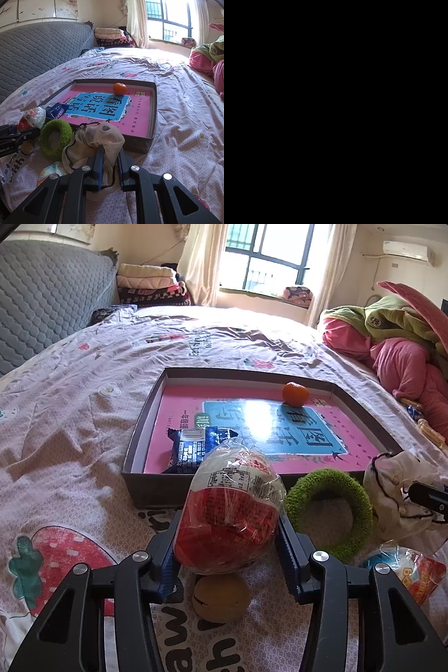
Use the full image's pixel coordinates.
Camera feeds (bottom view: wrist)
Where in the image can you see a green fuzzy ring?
(330, 510)

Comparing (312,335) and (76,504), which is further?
(312,335)

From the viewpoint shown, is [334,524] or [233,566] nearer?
[233,566]

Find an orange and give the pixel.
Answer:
(295, 394)

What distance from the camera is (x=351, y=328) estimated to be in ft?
2.474

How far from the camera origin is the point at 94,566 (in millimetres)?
102

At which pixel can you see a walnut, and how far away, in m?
[221,598], 0.094 m

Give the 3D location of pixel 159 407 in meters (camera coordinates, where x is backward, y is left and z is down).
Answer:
(-0.266, 0.084, -0.053)

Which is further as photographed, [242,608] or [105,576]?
[242,608]

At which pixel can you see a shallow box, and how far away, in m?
[154, 417], 0.240 m

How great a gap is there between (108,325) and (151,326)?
18.3cm

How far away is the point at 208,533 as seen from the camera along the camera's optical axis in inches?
3.29

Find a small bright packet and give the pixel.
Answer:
(412,569)

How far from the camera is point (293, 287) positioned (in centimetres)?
218.9

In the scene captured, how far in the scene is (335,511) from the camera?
165 millimetres

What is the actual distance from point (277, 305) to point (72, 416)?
9.946ft

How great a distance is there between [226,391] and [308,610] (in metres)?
0.295

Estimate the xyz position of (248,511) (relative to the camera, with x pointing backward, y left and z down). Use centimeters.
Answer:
(-9.0, -1.1, 2.8)

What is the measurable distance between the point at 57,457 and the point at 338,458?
316mm

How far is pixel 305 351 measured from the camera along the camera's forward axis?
2.001 feet

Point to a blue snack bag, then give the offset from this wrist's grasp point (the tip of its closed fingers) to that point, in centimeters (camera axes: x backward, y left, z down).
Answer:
(195, 450), offset (-4.1, 2.8, -4.1)

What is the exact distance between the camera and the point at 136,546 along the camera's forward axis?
125 millimetres

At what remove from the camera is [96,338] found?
0.495 m
